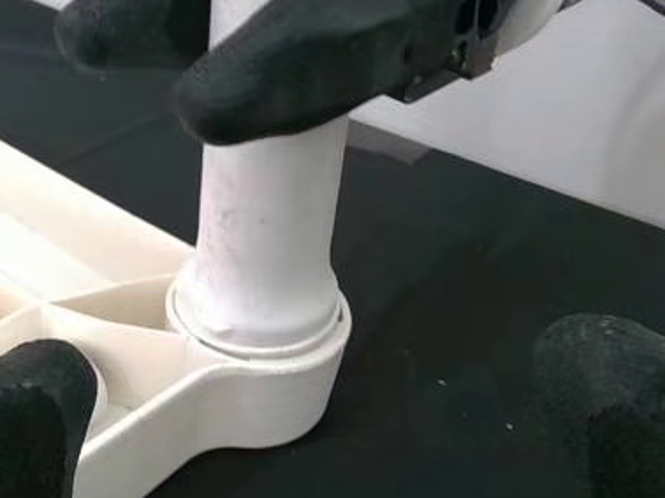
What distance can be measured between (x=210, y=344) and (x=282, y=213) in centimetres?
5.9

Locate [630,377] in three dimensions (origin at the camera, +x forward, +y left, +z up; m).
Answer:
(0.083, -0.033, -0.014)

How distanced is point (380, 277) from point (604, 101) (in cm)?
15.9

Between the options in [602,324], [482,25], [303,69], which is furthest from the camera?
[482,25]

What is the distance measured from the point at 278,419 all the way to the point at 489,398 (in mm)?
103

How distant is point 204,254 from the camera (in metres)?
0.24

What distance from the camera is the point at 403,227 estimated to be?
0.43 metres

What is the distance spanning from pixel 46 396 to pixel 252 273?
15.7 centimetres

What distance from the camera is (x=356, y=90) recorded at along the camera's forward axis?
14.5 cm

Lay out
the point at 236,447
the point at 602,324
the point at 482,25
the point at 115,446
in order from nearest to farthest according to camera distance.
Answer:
the point at 602,324
the point at 482,25
the point at 115,446
the point at 236,447

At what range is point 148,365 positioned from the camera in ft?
0.84

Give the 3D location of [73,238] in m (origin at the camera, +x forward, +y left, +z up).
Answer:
(0.330, 0.123, 0.005)

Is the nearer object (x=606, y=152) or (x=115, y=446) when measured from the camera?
(x=115, y=446)

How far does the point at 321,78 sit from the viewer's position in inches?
5.32

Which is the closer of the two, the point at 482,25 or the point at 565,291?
the point at 482,25

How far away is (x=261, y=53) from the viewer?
127 millimetres

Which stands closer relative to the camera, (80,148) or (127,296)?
(127,296)

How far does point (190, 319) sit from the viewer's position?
25.4 centimetres

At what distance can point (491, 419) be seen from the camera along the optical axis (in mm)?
309

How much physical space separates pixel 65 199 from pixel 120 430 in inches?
5.70

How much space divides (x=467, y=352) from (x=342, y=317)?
92 mm

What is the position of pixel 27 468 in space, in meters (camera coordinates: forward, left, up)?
(0.075, 0.033, -0.024)

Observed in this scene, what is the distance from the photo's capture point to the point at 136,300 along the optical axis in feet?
0.91
